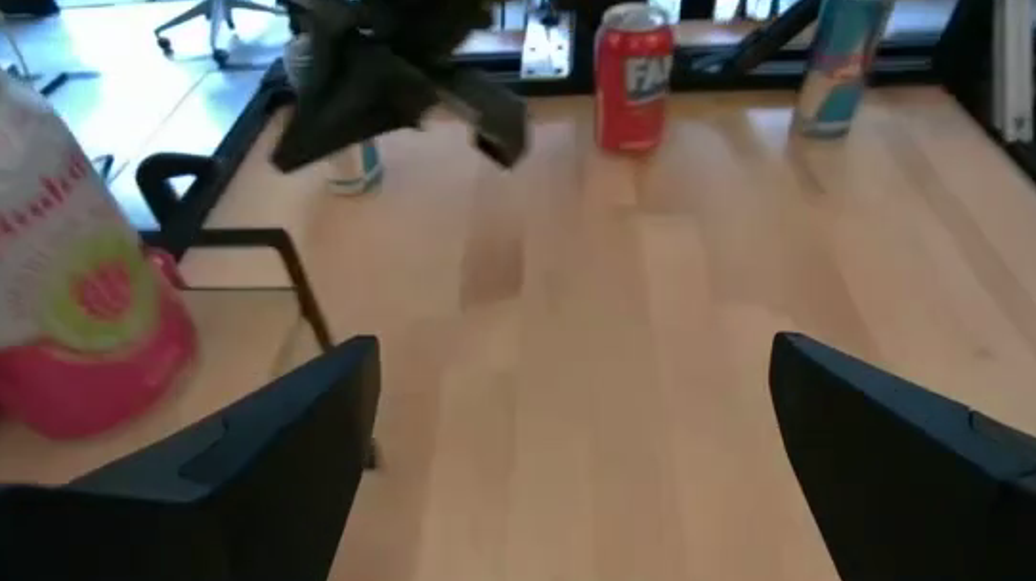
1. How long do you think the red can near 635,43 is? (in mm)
125 millimetres
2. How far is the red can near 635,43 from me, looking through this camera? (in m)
0.502 metres
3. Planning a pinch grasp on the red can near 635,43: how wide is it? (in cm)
6.3 centimetres
